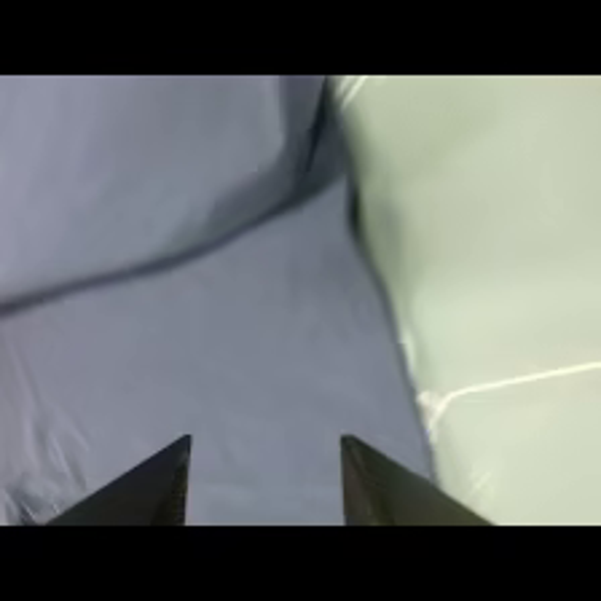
[request] Between pixel column 178, row 114 and pixel column 470, row 156, what's the distance? (Unit: cm) Answer in a sentence.
[reply] The distance from pixel column 178, row 114 to pixel column 470, row 156 is 14.4 centimeters.
[request] Checking: how far is pixel column 529, row 130 from my camera right now? (Unit: cm) Answer in a sentence.
[reply] The camera is separated from pixel column 529, row 130 by 19.1 centimeters.
[request] How far does pixel column 368, row 473 sit from pixel column 529, row 130? (Unit: cm) Answer in a sentence.
[reply] distance from pixel column 529, row 130 to pixel column 368, row 473 is roughly 11.8 centimeters
[request] Pixel column 470, row 156 — depth? (Unit: cm) Answer in a sentence.
[reply] The range from the camera to pixel column 470, row 156 is 20.6 centimeters.
[request] What's the distance to pixel column 368, row 473 from the camera position? (Unit: cm) Answer in a sentence.
[reply] The scene depth at pixel column 368, row 473 is 16.5 centimeters.
[request] Can you tell how far pixel column 567, row 342 is from the camera? (Unit: cm) Answer in a sentence.
[reply] Pixel column 567, row 342 appears at a camera distance of 20.6 centimeters.
